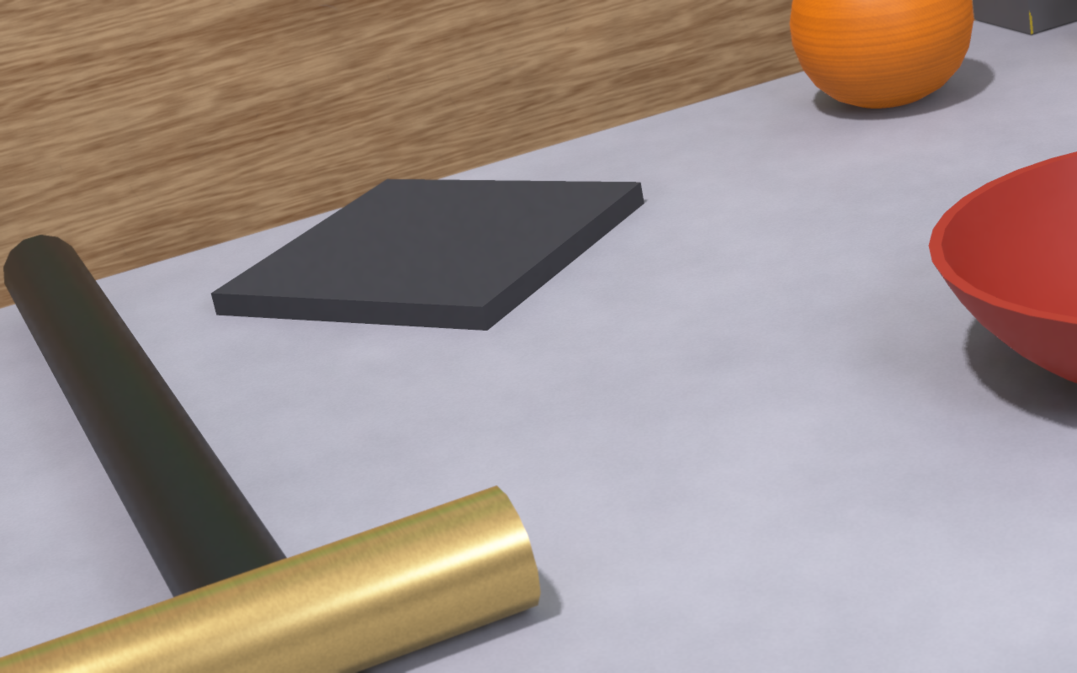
Query: the depth at the tile at <432, 252>?
[A] 62 cm
[B] 42 cm
[C] 28 cm
Result: [A]
Query: In terms of distance to the camera, which is greater: the surface at <725, 263> or the surface at <984, 6>?
[A] the surface at <725, 263>
[B] the surface at <984, 6>
Result: [B]
Query: depth from camera for the surface at <92, 633>
[A] 107 cm
[B] 65 cm
[C] 176 cm
[D] 39 cm
Result: [D]
